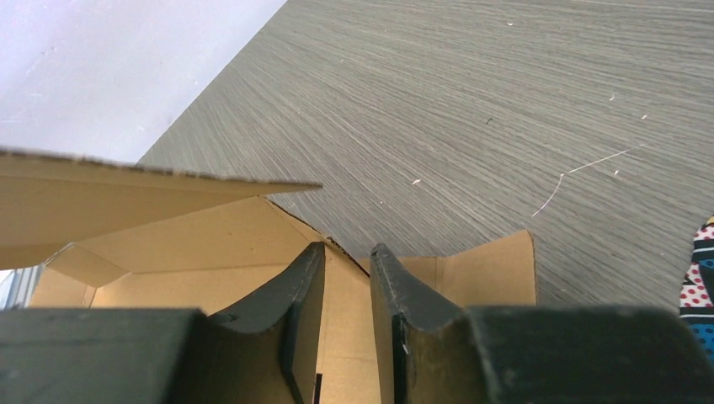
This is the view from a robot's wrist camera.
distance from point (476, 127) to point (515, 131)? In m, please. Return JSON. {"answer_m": 0.027}
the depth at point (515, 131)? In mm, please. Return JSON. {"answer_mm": 223}
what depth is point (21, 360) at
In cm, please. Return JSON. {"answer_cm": 3.1}
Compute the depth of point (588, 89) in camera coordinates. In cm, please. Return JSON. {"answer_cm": 21.0}
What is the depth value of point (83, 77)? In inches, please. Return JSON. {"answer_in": 22.8}
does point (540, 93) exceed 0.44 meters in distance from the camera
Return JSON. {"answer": false}
